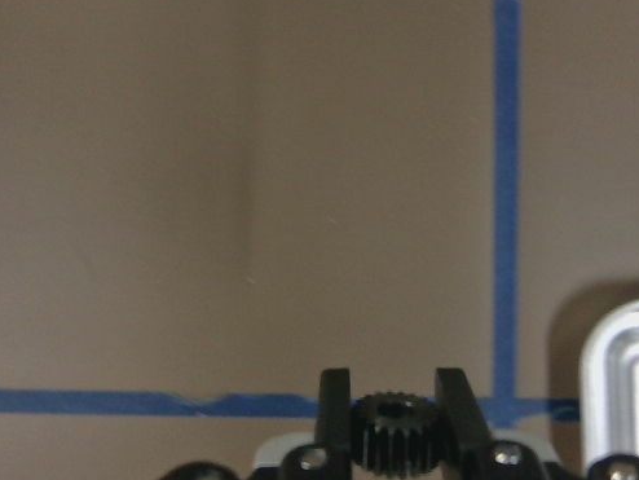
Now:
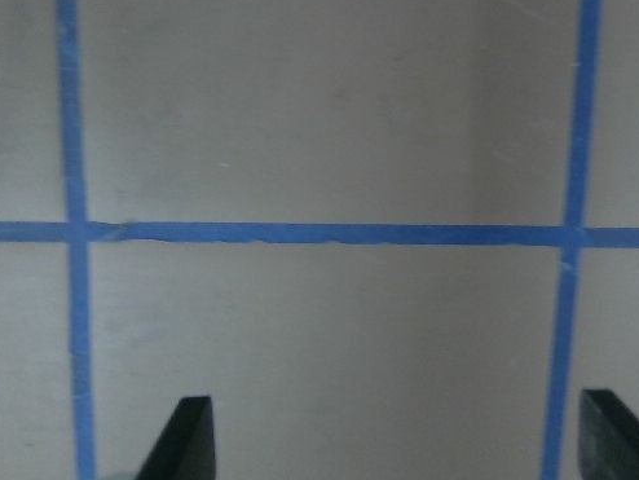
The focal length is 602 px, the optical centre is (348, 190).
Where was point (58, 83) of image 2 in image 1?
out of view
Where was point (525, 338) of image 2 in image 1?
out of view
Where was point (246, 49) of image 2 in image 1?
out of view
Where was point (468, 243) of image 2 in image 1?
out of view
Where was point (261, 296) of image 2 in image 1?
out of view
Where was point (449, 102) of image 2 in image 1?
out of view
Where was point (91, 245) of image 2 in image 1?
out of view
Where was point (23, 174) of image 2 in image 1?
out of view
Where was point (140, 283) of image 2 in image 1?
out of view
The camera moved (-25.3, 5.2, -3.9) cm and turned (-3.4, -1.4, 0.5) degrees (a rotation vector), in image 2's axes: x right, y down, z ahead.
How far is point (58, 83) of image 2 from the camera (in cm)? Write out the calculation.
Same point in image 1: out of view, so can't triangulate
Estimated depth ≈ 28.0 cm
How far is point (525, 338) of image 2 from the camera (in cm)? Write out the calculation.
Same point in image 1: out of view, so can't triangulate
Estimated depth ≈ 30.0 cm
